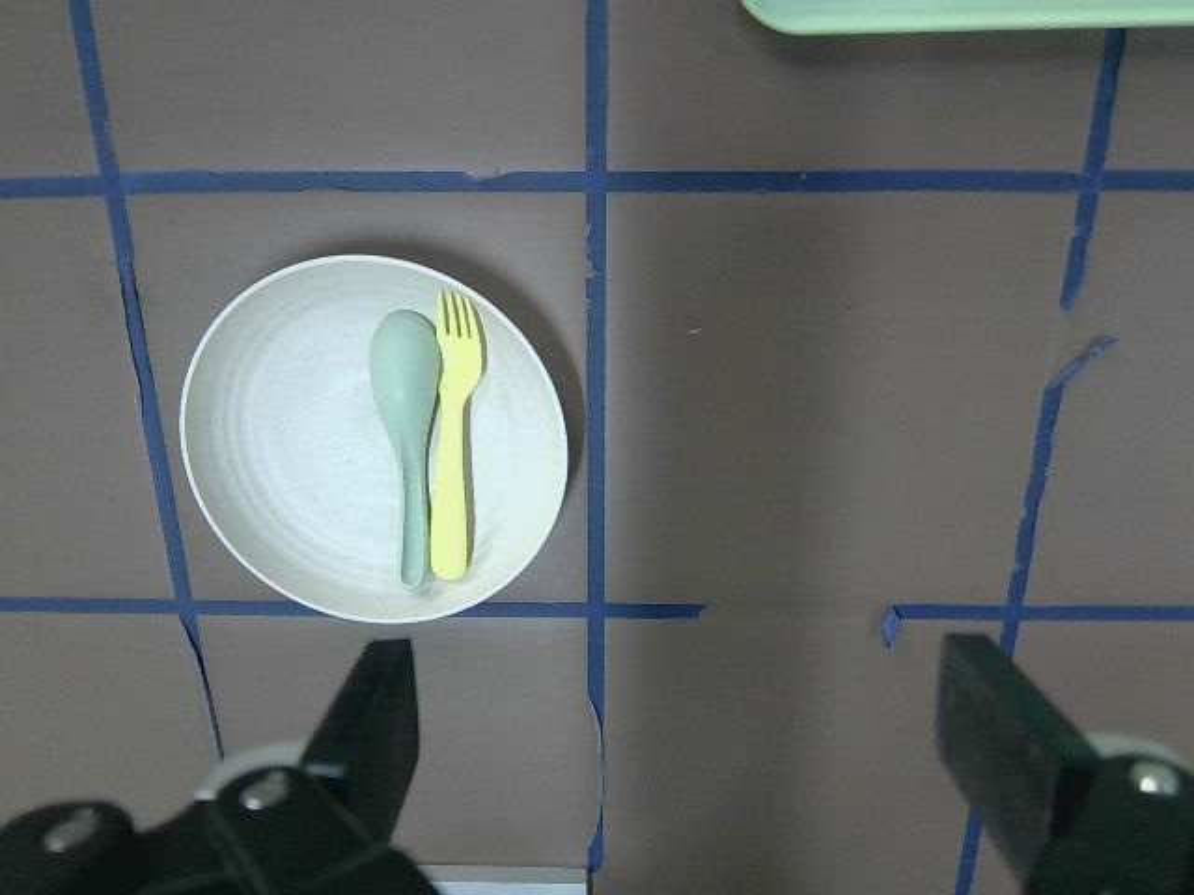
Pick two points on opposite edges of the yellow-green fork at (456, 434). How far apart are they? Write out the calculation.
Actual size ≈ 15.5 cm
Edge pixels: (452, 580), (461, 295)
Size in the image = √((461 - 452)² + (580 - 295)²) = 285 px
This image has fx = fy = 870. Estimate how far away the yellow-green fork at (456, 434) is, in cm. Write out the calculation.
Distance from the camera = focal length · actual size / size in the image = 870 · 15.5 / 285 = 47.3 cm
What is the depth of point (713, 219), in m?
0.43
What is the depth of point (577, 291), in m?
0.44
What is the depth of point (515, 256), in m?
0.44
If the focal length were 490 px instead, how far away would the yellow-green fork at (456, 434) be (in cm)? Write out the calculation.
Distance from the camera = focal length · actual size / size in the image = 490 · 15.5 / 285 = 26.6 cm
